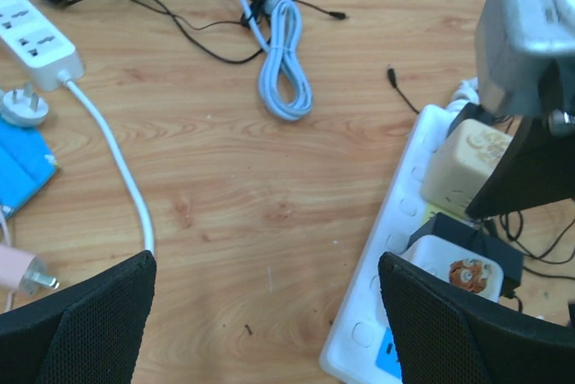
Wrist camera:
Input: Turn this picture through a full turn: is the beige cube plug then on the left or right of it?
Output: right
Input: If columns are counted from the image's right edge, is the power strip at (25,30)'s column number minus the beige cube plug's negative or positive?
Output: positive
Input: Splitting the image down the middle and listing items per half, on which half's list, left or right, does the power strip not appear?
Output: right
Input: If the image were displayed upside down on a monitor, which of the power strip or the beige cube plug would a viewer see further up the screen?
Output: the beige cube plug
